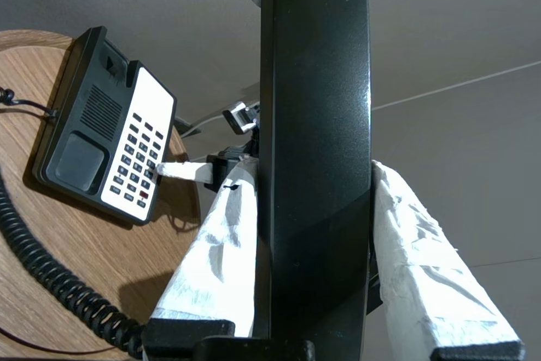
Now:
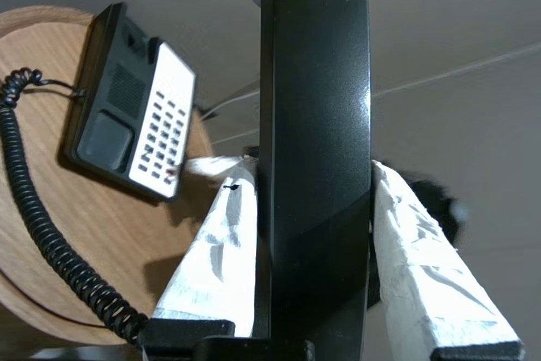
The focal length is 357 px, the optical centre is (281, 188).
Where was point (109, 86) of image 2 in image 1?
[85, 109]
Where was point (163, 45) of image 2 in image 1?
[142, 69]
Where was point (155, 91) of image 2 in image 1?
[132, 113]
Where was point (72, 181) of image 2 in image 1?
[45, 204]
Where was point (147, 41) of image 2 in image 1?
[126, 65]
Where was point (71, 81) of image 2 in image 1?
[45, 103]
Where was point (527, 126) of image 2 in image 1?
[498, 146]
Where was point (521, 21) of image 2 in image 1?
[490, 47]
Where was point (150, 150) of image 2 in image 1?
[124, 172]
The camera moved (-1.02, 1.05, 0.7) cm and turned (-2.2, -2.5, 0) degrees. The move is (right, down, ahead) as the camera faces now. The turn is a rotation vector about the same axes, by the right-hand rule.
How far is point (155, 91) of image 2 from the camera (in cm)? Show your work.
In image 1: (132, 113)
Lens distortion: small
With the camera's turn undone = (132, 113) rotated by (2.2, 2.5, 0) degrees = (149, 100)
Shift in y = 100 - 91 = 9 px, too small to triangulate
Estimated depth ≈ 45.9 cm
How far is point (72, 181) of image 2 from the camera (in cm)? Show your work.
In image 1: (45, 204)
Lens distortion: small
With the camera's turn undone = (45, 204) rotated by (2.2, 2.5, 0) degrees = (67, 190)
Shift in y = 190 - 181 = 9 px, too small to triangulate
Estimated depth ≈ 37.9 cm
